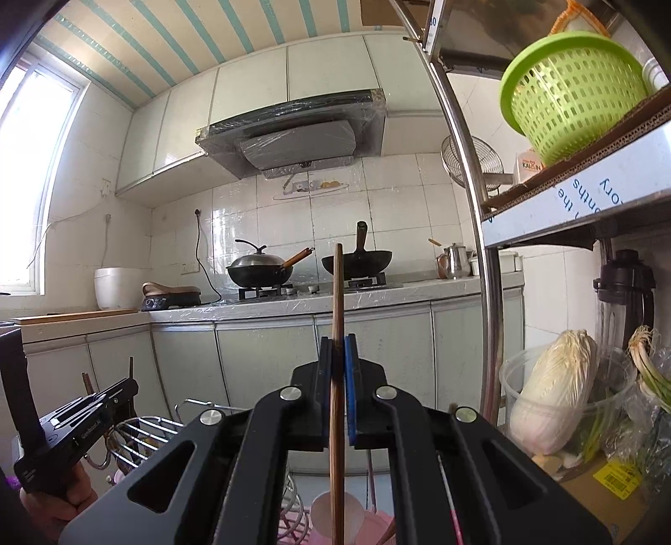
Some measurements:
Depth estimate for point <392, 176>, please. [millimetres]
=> 1421 millimetres
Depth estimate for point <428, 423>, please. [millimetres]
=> 64 millimetres
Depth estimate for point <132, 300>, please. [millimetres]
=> 1021 millimetres
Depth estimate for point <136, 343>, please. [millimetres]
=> 838 millimetres
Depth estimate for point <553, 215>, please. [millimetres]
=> 183 millimetres
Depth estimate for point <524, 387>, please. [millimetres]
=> 281 millimetres
